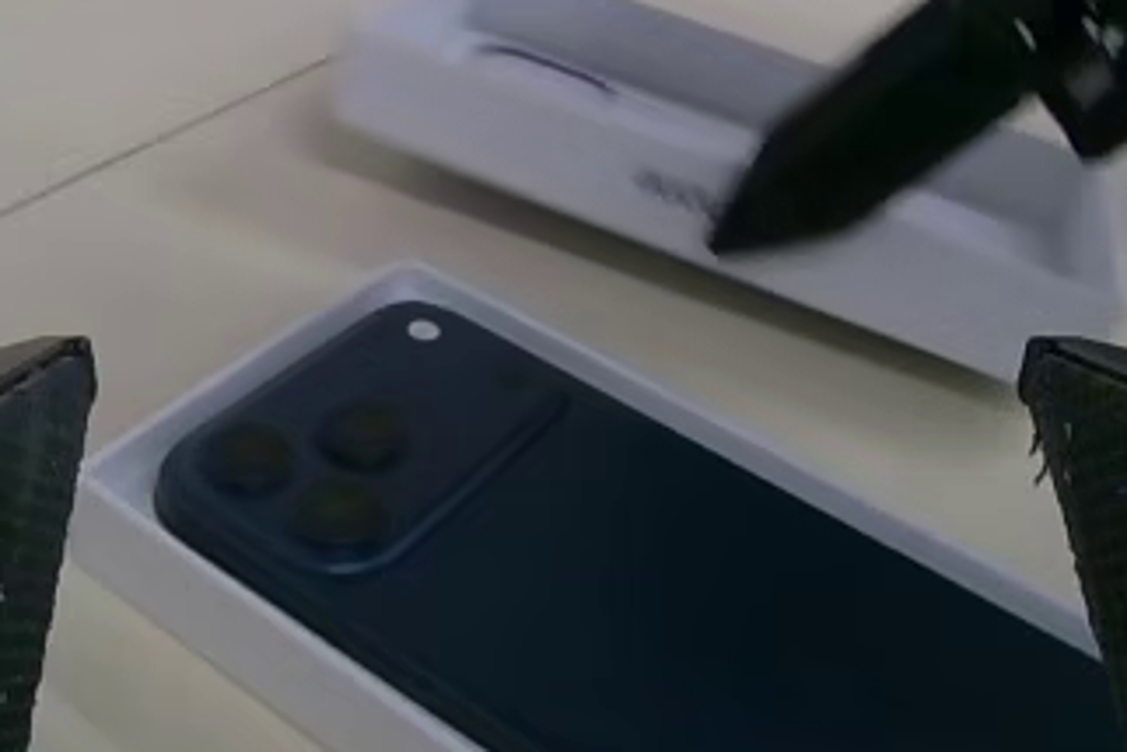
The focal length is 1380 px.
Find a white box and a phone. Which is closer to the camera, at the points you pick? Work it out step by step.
White box: at (565, 96), depth ≈ 28.8 cm
Phone: at (449, 501), depth ≈ 22.1 cm
Depths: 22.1 < 28.8
Closer: phone
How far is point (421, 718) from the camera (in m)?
0.191
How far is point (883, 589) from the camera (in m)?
0.220
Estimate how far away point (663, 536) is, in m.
0.222
